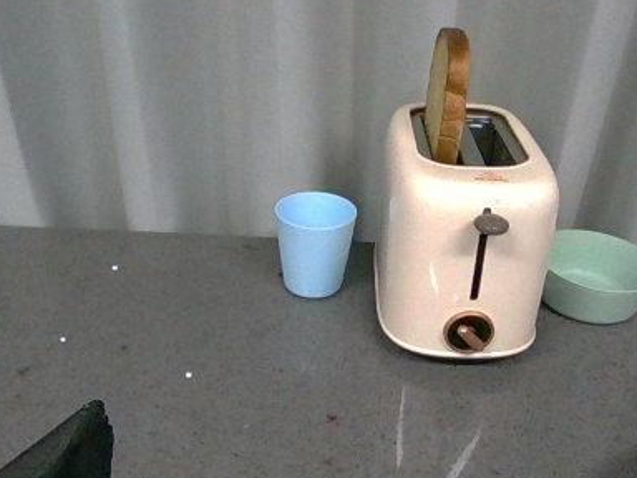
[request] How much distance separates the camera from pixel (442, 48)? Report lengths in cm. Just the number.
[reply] 56.4
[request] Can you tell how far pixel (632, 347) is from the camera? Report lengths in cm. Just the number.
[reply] 59.2
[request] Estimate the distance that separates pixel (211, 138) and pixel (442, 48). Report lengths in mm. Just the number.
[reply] 280
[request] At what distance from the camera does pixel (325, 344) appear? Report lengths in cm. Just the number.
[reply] 58.5
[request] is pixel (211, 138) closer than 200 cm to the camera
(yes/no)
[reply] yes
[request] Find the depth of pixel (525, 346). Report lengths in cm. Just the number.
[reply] 55.5
